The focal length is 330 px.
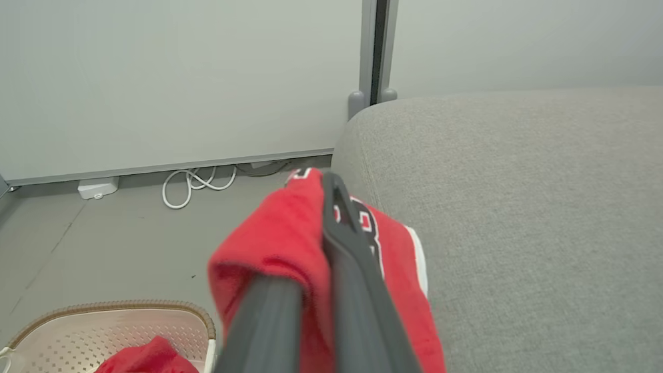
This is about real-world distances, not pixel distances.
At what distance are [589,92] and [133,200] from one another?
3.341 feet

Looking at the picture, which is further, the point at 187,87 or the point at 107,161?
the point at 107,161

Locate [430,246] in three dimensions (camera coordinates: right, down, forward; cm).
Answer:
(8.6, 5.2, 29.1)

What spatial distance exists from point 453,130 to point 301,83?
43.0 centimetres

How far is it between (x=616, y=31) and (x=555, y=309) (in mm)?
858

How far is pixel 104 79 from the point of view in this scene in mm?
668

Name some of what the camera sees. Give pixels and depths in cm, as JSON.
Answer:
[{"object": "basket", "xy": [116, 335], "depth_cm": 48.9}]

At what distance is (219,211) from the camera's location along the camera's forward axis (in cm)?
81.4

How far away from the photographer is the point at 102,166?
809 millimetres

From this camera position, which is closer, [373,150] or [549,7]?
[373,150]

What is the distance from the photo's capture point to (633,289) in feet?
0.79

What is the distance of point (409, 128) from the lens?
0.43m

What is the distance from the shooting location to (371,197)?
0.37 metres

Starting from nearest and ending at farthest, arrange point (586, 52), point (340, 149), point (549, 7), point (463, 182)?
point (463, 182) → point (340, 149) → point (549, 7) → point (586, 52)

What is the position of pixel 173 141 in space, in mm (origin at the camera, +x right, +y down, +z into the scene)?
(-395, -113, 791)

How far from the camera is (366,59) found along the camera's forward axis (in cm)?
72.6

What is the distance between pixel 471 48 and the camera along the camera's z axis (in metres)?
0.74

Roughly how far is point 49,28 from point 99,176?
14.90 inches
